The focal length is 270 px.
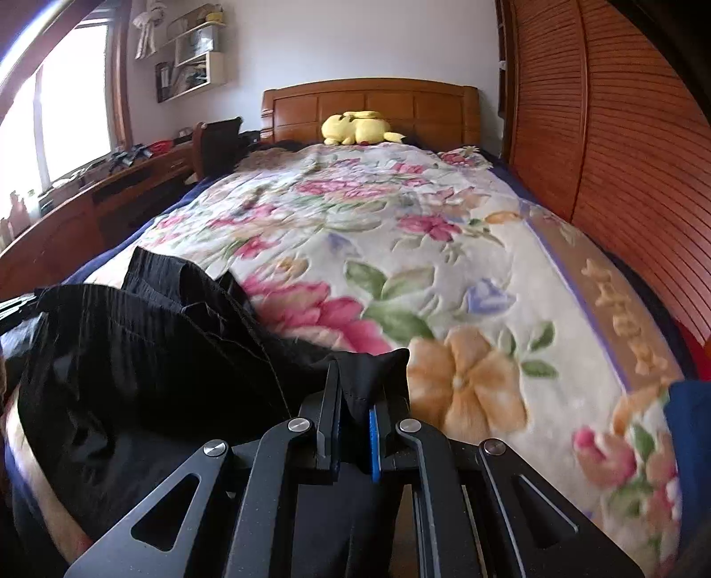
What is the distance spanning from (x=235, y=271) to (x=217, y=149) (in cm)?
112.3

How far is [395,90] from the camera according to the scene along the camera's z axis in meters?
1.354

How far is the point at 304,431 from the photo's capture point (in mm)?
76

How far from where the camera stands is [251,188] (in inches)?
38.94

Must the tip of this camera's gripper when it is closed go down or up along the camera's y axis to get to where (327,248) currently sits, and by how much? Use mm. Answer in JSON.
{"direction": "up", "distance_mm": 149}

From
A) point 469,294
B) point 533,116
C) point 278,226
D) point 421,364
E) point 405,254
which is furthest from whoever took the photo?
point 533,116

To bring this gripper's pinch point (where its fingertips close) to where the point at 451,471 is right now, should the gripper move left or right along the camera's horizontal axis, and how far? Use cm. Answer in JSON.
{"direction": "right", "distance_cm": 2.4}

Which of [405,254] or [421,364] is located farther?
[405,254]

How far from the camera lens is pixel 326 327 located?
1.285 ft

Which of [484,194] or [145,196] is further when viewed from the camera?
[145,196]

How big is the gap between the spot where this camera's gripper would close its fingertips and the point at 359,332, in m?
0.255

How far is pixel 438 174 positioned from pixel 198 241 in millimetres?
919

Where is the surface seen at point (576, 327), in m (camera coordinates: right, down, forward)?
(0.345, 0.036, 0.325)

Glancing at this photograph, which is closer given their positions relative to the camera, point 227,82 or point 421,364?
point 421,364

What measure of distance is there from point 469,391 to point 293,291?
0.312 m

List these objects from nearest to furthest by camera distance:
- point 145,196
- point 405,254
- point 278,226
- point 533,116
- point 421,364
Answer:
point 421,364
point 405,254
point 278,226
point 533,116
point 145,196

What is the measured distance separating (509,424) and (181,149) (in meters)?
2.073

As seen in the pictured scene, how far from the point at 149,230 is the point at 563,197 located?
1496 mm

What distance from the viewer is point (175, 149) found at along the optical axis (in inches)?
52.82

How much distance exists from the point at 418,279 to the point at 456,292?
70mm

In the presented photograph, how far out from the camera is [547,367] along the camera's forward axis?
298 millimetres

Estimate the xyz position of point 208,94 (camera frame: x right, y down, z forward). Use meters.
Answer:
(-1.135, -1.631, 1.455)

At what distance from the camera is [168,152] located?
1.269m

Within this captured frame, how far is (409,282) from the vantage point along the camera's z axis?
0.468 metres

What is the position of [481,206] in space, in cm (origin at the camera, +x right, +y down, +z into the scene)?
(34.5, -26.4, 65.8)

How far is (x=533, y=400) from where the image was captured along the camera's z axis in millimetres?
267

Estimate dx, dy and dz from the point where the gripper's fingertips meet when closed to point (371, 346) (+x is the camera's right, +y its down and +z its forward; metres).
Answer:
(0.021, 0.020, 0.231)
